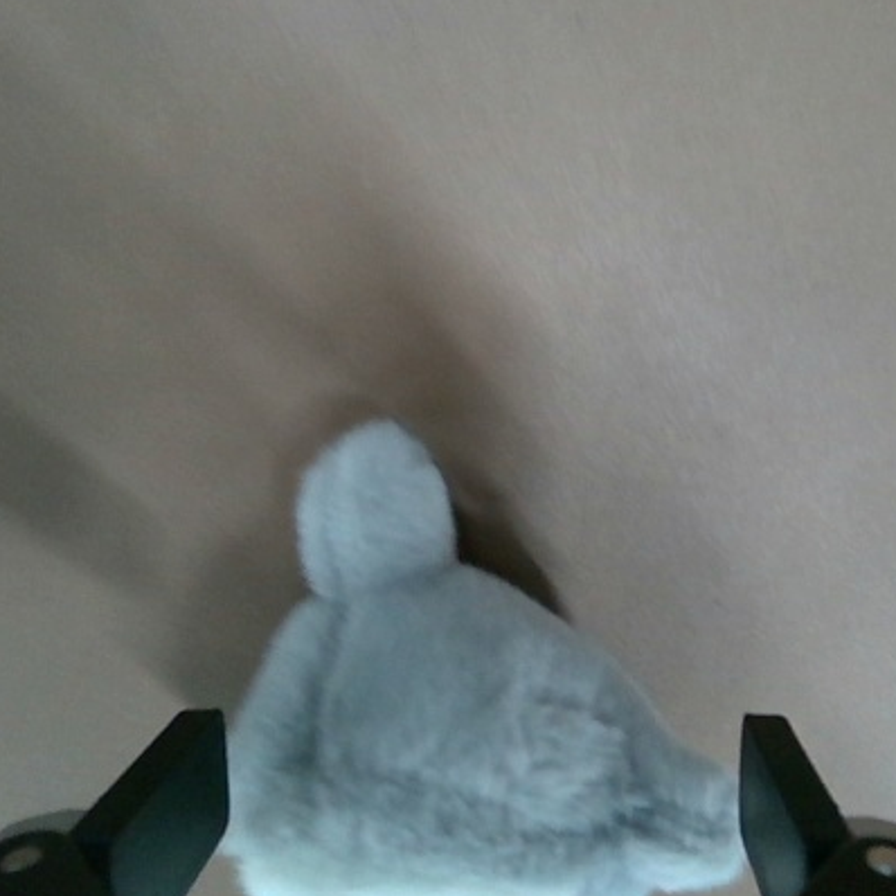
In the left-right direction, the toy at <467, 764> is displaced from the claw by two millimetres to the left.
